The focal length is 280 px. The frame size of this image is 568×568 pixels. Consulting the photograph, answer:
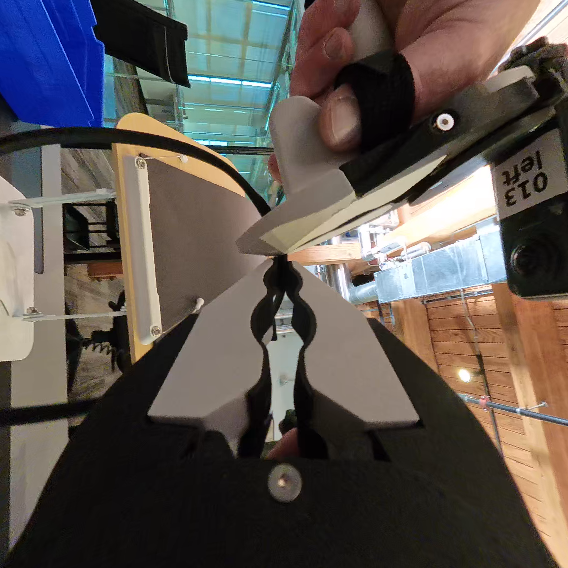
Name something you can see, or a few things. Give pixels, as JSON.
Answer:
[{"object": "thin black cable", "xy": [93, 138]}]

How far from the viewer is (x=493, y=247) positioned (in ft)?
5.438

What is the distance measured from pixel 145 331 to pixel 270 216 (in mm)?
257

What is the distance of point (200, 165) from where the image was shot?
42.4cm

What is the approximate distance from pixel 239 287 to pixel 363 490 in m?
0.076

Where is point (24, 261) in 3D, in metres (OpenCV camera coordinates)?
(-0.352, -0.030, 0.379)

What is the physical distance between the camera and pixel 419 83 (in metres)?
0.107

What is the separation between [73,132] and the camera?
14.9cm

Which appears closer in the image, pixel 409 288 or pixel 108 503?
pixel 108 503

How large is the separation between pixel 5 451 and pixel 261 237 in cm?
42.0

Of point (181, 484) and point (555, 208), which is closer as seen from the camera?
point (181, 484)

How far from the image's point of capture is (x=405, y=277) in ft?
7.821

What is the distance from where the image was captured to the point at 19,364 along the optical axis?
13.98 inches

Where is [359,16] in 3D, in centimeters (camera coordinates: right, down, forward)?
(3.7, -13.0, 14.0)

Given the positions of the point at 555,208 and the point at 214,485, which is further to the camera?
the point at 555,208

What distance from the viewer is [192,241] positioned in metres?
0.396

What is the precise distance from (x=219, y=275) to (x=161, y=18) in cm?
99.2

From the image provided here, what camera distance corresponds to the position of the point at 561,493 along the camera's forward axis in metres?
1.830
